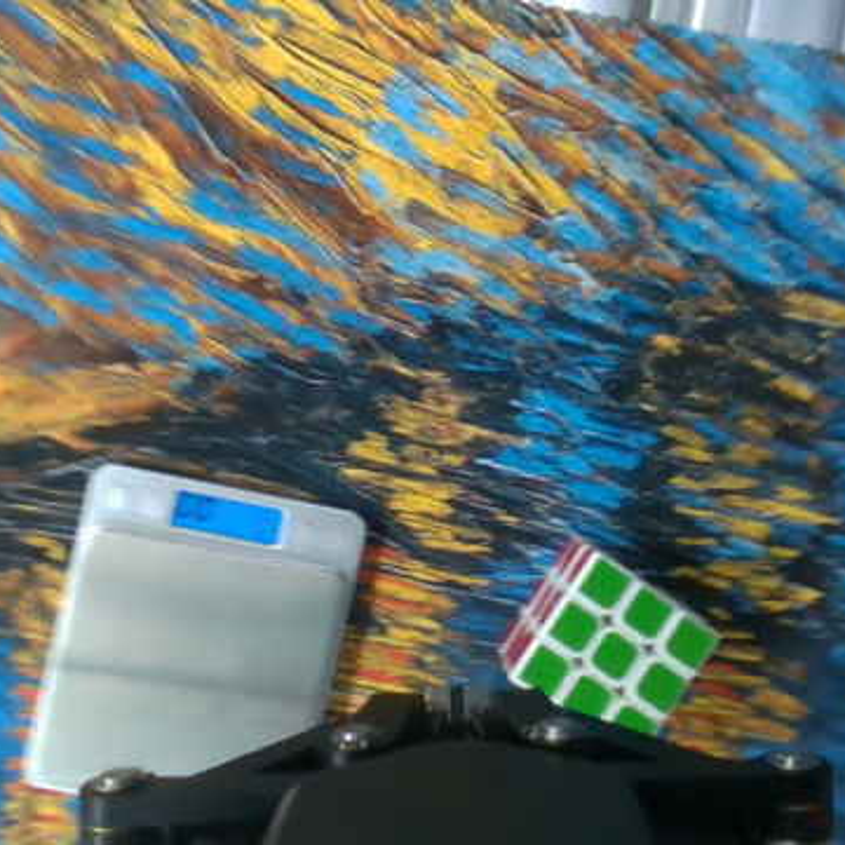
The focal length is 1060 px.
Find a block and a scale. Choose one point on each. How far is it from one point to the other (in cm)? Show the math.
Block: at (606, 646), depth ≈ 37.7 cm
Scale: at (217, 566), depth ≈ 40.9 cm
Gap in the image plane ≈ 14.8 cm
Depth gap = 40.9 − 37.7 = 3.2 cm
Distance = √(gap in the image plane² + depth gap²) = √(14.8² + 3.2²) = 15.1 cm
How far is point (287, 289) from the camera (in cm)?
42.2
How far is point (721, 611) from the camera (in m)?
0.43
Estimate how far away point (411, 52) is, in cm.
42.3
